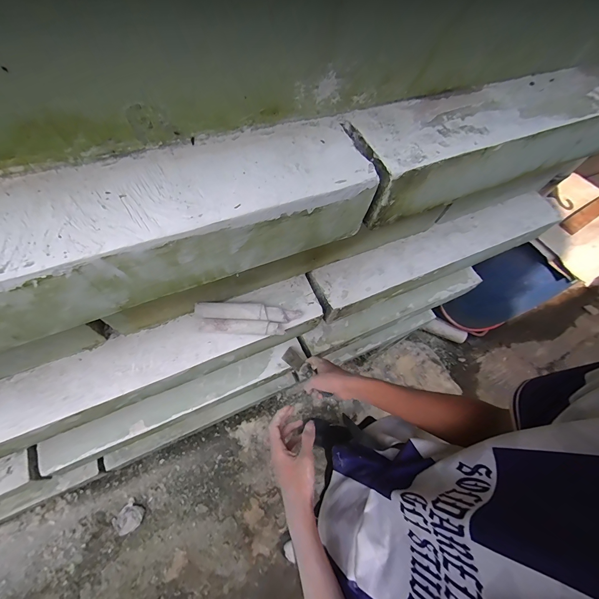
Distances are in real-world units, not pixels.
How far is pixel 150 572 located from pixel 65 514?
0.406m

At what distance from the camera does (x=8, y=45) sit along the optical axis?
0.158 metres

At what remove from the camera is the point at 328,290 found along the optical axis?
51.6 centimetres

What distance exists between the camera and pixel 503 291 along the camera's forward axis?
1.234 m

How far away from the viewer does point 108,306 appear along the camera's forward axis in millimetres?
239

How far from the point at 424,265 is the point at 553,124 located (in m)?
0.275

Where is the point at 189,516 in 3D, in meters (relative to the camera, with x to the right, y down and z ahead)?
(-0.456, 0.896, 1.198)

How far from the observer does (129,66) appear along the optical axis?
0.622ft

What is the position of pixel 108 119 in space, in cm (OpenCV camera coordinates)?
(-13.4, -12.7, 20.4)

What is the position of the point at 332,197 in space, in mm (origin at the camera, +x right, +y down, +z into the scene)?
(28, -86, 244)

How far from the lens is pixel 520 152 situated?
0.318 m

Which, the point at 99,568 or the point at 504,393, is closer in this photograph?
the point at 99,568

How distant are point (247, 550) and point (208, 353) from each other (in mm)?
1163

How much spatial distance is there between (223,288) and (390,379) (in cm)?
130.1

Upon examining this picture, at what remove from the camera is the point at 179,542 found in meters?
1.158

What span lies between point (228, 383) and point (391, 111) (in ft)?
2.013

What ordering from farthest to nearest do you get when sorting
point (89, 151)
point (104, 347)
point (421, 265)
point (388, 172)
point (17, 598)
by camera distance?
1. point (17, 598)
2. point (421, 265)
3. point (104, 347)
4. point (388, 172)
5. point (89, 151)

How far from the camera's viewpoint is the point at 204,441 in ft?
4.281

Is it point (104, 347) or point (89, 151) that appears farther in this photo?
point (104, 347)

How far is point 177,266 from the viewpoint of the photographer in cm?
23.5

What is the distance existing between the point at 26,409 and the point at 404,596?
0.521 metres

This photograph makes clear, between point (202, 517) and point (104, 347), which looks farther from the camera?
point (202, 517)

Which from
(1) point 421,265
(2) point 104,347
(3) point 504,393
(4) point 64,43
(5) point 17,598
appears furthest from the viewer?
(3) point 504,393
